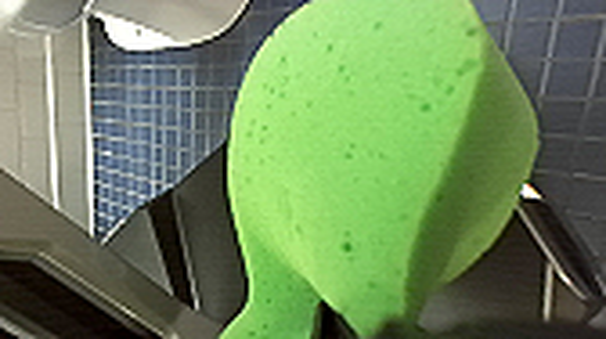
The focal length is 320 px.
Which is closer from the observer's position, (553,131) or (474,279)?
(474,279)

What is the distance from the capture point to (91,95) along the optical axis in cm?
102.4

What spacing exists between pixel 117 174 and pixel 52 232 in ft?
2.772

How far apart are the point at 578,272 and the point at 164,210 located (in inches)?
19.32

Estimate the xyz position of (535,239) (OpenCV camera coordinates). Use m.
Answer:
(0.167, 0.047, 0.216)

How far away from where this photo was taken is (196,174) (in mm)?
474

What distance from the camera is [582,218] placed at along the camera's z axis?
434mm

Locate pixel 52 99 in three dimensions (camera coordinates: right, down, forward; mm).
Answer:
(-748, -226, 967)

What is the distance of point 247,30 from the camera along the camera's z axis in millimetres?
675

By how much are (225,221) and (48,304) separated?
9.30 inches

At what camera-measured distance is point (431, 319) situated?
262mm

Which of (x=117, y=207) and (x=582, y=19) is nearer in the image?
(x=582, y=19)

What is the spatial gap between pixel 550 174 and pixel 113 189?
1.106 meters

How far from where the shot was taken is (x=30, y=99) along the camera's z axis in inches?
36.35

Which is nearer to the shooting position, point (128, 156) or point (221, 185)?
point (221, 185)

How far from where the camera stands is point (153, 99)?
86.4 cm

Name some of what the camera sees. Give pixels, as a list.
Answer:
- sponge [380, 164]

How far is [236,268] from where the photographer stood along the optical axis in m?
0.432
